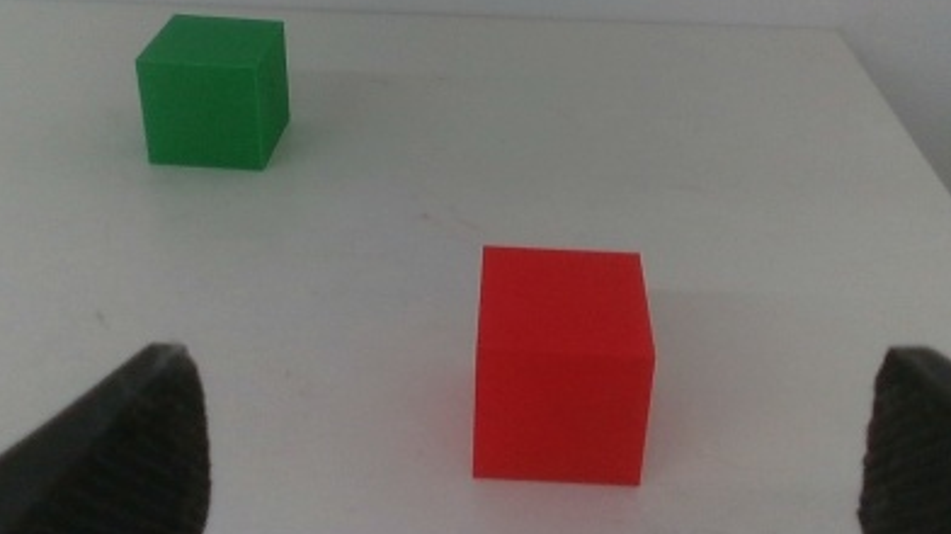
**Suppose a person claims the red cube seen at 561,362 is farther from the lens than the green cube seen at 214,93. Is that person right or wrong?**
Wrong.

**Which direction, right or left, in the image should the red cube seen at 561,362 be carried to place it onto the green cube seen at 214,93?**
Left.

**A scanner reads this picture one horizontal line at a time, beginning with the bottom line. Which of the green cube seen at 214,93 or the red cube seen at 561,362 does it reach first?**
The red cube.

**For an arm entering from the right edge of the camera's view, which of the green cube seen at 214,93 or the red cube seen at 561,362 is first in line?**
The red cube.

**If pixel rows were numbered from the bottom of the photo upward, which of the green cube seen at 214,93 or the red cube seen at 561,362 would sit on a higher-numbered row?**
The green cube.

